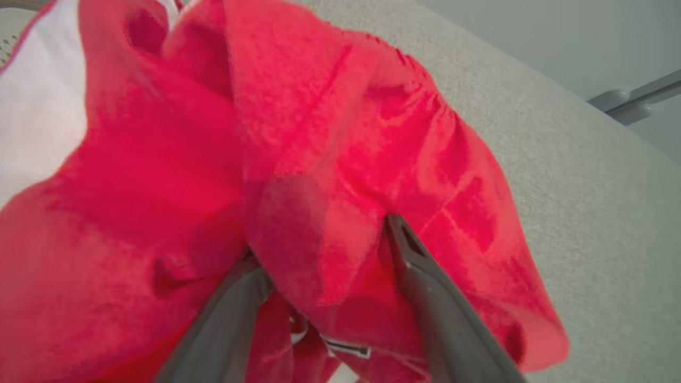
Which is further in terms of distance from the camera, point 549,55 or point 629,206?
point 549,55

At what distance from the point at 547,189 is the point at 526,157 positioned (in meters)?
0.030

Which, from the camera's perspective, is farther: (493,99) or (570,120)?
(570,120)

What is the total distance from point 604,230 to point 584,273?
0.048m

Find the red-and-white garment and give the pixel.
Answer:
(160, 175)

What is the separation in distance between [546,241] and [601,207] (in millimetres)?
80

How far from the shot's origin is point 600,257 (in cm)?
19.6

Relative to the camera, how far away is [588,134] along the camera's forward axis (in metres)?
0.230

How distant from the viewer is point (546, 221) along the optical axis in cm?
18.9

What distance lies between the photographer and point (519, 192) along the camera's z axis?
0.614 feet

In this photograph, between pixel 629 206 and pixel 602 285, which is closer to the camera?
pixel 602 285

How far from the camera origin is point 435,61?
19.3 centimetres

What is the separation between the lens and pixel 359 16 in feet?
0.604

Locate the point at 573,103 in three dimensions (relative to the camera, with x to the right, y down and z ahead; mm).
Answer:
(219, -94, 235)

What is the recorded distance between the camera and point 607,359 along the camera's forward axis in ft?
0.588

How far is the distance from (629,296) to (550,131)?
148mm

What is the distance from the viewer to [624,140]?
0.813 ft

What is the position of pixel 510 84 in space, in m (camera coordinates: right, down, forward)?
(0.142, -0.100, 0.212)
